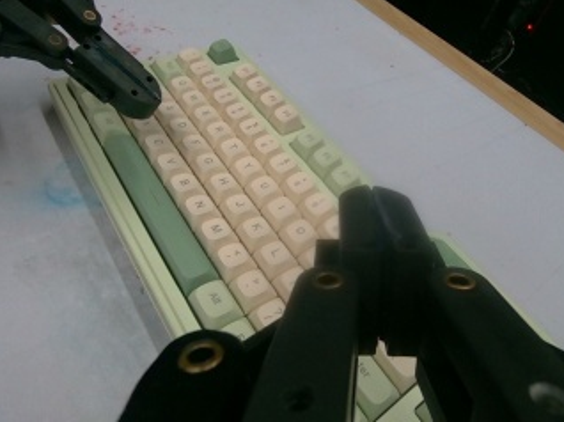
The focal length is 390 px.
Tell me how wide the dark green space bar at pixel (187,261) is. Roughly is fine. Roughly 18 mm
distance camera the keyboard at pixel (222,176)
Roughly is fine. Roughly 226 mm
